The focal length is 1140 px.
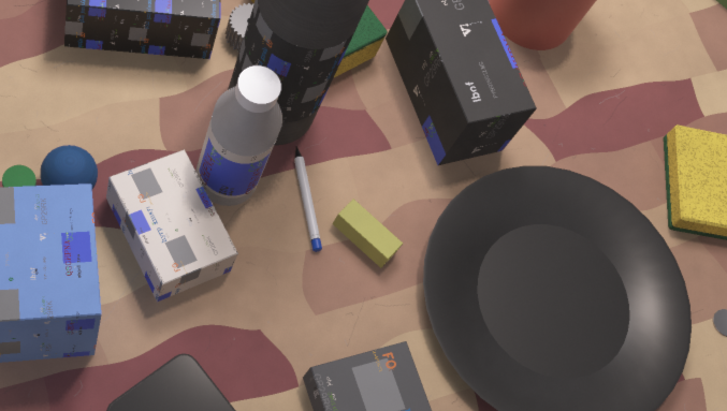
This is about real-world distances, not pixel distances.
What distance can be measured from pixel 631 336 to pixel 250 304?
316 millimetres

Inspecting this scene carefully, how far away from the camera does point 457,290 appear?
35.98 inches

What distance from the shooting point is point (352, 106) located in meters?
0.971

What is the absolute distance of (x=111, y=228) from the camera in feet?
2.852

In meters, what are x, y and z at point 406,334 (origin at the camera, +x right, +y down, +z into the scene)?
(0.034, 0.101, 0.898)

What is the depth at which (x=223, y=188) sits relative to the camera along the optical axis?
874 mm

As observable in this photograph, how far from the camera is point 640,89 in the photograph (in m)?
1.060

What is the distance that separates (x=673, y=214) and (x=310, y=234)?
325mm

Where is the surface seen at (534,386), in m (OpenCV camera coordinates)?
(0.134, 0.142, 0.898)

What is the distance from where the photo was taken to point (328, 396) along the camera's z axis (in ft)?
2.720

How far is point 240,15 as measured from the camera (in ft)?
3.120

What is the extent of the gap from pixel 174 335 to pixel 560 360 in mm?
308

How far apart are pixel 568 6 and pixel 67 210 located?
1.542ft

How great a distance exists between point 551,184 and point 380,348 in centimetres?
22.7

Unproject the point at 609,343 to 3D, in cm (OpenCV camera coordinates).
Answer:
(20.0, 11.3, 93.7)

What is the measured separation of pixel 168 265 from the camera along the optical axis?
0.828 meters

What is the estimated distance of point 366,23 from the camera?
0.963 m

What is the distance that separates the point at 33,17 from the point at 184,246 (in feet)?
0.811
